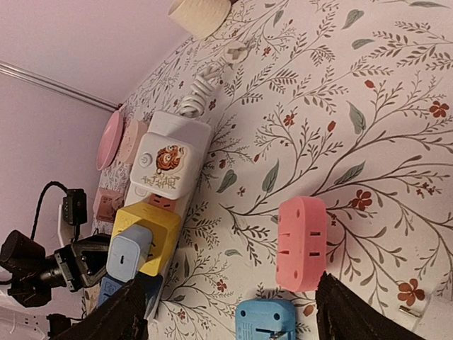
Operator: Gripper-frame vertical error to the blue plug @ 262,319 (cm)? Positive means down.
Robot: 9.5
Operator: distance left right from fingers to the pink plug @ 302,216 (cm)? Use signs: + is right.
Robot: 4.6
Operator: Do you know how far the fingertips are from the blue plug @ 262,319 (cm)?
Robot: 10.6
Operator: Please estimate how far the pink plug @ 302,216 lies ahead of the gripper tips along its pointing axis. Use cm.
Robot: 5.5
